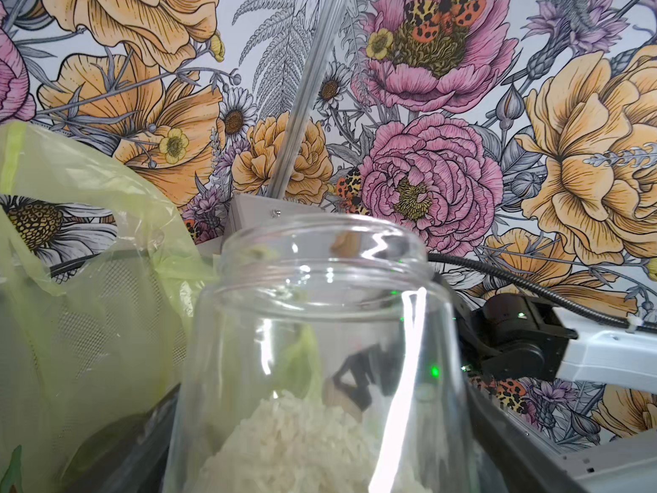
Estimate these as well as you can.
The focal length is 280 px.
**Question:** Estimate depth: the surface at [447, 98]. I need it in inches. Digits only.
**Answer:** 24.4

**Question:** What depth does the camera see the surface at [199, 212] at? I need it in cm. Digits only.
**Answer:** 67.8

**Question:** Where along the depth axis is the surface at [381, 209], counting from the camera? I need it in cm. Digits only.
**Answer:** 76.0

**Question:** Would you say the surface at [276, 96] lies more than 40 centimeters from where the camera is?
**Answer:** yes

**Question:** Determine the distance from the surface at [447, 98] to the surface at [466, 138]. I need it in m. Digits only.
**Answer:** 0.094

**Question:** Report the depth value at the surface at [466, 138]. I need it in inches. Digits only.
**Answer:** 24.5

